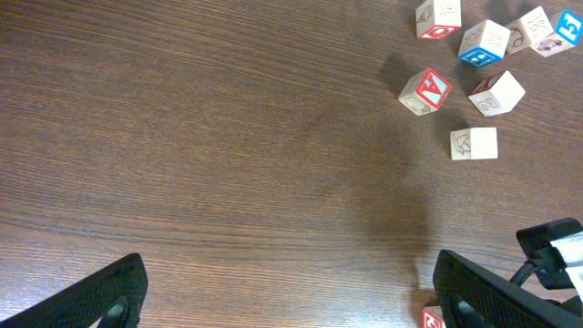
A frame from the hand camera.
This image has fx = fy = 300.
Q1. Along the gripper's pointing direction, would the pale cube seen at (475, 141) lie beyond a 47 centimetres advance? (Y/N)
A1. N

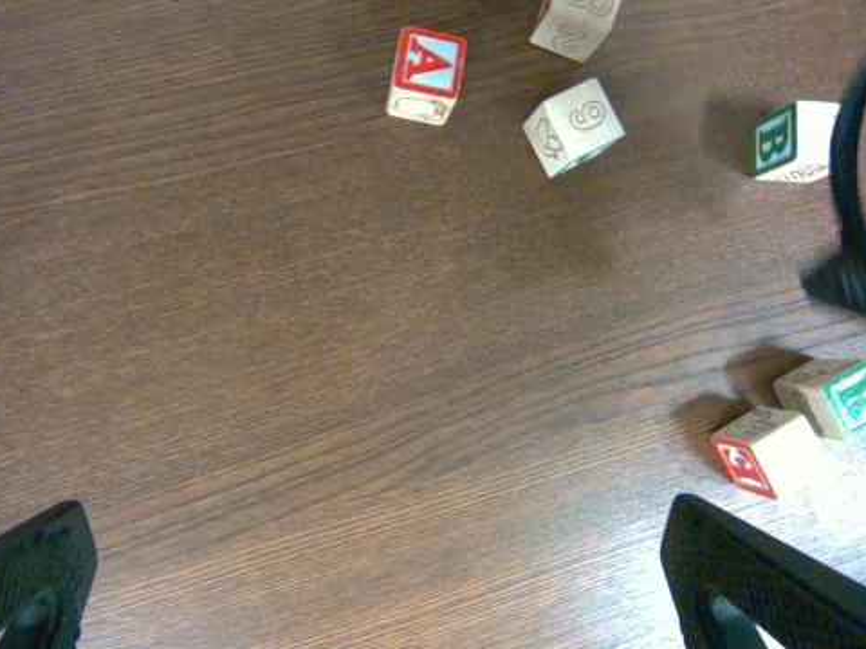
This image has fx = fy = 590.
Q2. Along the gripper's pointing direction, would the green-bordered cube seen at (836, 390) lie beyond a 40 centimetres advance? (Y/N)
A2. N

